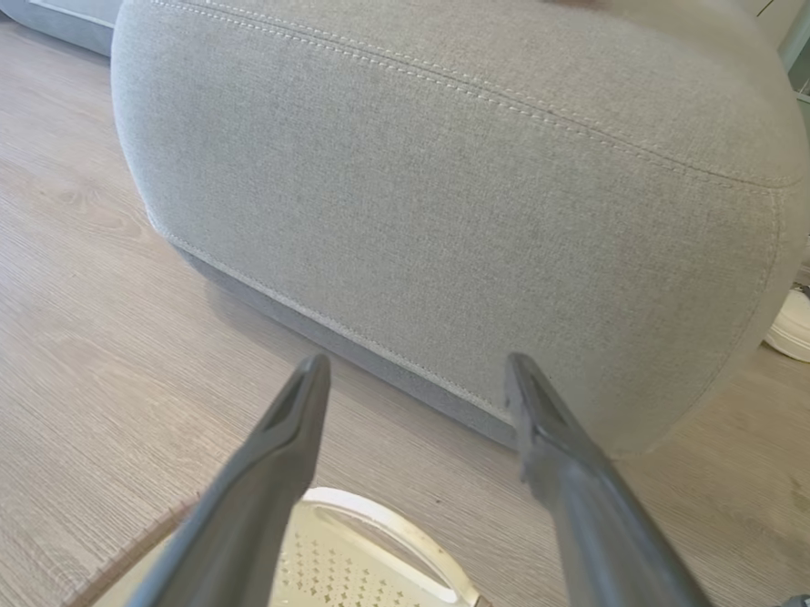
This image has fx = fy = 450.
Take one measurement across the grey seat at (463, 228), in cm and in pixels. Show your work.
True size: about 54.0 cm
Opposite edges: (156, 228), (808, 228)
Apparent size = 808 - 156 = 652 px
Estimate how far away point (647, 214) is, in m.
0.235
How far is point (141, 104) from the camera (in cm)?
36.0
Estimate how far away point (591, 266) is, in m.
0.254
